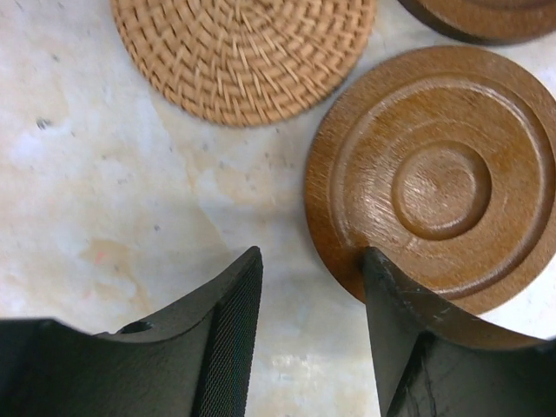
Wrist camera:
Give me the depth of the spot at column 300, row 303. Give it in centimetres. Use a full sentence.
The spot at column 300, row 303 is at a depth of 16.3 cm.
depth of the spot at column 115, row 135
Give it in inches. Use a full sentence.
The spot at column 115, row 135 is at a depth of 6.1 in.
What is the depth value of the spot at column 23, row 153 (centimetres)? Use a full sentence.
Relative to the camera, the spot at column 23, row 153 sits at a depth of 15.7 cm.
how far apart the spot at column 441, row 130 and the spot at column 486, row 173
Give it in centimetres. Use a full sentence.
The 3D distance between the spot at column 441, row 130 and the spot at column 486, row 173 comes to 2.6 cm.
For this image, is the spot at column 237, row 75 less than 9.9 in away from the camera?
yes
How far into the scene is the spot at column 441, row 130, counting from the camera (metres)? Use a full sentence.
The z-distance from the camera to the spot at column 441, row 130 is 0.144 m.
